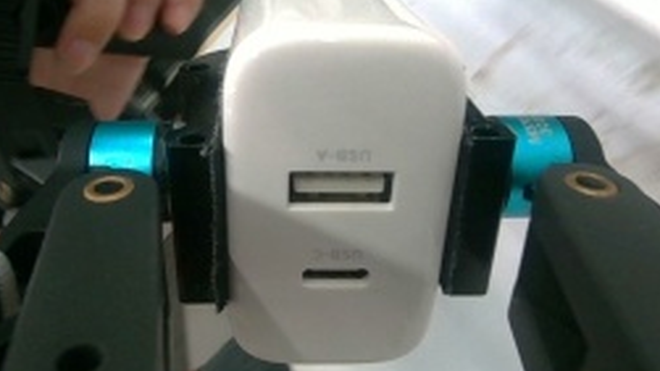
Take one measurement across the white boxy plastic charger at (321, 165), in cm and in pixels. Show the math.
Physical span ≈ 3.3 cm
Opposite edges: (227, 165), (453, 165)
Span in the image = 453 - 227 = 226 px
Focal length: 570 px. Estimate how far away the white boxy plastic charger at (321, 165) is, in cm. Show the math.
Depth = focal length * physical span / span in the image = 570 * 3.3 / 226 = 8.3 cm
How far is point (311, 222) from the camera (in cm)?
8.6
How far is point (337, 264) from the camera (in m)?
0.088
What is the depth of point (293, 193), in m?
0.085
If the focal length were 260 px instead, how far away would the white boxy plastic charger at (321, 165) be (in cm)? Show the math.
Depth = focal length * physical span / span in the image = 260 * 3.3 / 226 = 3.8 cm
